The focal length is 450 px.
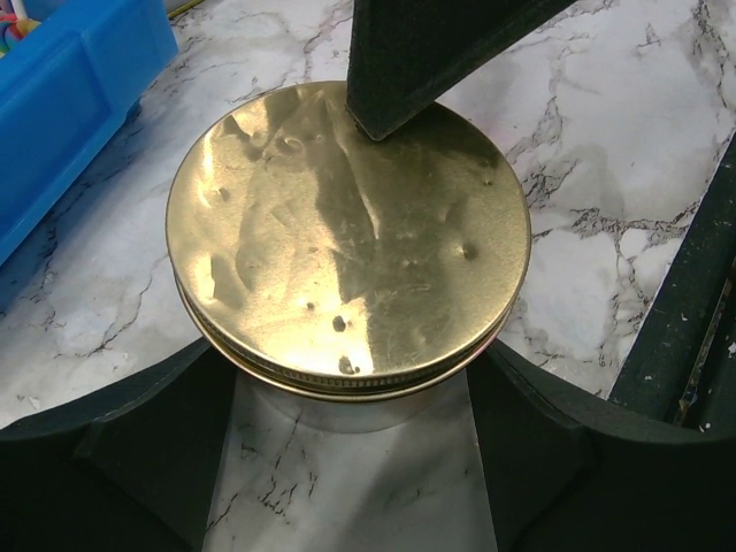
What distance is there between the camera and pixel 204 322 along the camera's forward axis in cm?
9.4

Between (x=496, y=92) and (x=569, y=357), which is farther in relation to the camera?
(x=496, y=92)

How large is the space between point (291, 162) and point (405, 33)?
3.7 cm

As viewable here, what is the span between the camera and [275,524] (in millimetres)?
129

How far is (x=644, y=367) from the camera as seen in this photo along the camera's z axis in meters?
0.162

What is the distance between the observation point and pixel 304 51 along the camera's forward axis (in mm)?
225

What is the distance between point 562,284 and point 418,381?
0.346ft

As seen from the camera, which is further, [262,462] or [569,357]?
[569,357]

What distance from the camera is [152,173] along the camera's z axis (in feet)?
0.603

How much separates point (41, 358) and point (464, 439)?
140mm

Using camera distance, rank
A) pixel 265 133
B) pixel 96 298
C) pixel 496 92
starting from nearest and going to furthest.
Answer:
pixel 265 133, pixel 96 298, pixel 496 92

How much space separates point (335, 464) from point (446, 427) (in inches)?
1.47

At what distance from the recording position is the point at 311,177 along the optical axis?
0.340 ft

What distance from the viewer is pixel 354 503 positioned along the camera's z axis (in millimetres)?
134

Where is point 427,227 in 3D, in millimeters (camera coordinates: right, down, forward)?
(12, -12, 100)

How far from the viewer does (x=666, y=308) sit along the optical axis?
0.174 meters

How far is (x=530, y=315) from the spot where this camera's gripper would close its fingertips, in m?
0.068

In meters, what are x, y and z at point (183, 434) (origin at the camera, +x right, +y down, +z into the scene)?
(-0.043, 0.035, 0.102)

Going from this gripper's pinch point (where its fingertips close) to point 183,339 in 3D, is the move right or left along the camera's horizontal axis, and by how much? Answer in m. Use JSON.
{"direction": "left", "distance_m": 0.057}

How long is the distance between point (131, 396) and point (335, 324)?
0.140ft

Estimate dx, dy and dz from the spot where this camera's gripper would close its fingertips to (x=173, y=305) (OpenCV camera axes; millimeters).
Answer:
(-63, -11, 9)

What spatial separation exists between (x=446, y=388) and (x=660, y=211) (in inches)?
5.04

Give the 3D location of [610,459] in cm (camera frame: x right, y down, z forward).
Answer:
(3.2, 2.4, 5.9)

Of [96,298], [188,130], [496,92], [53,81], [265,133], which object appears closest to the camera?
[265,133]

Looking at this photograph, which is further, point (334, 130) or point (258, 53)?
point (258, 53)

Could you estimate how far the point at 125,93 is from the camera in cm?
16.2

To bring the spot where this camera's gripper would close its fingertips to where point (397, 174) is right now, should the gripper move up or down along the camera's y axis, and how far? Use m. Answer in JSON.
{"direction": "up", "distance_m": 0.044}
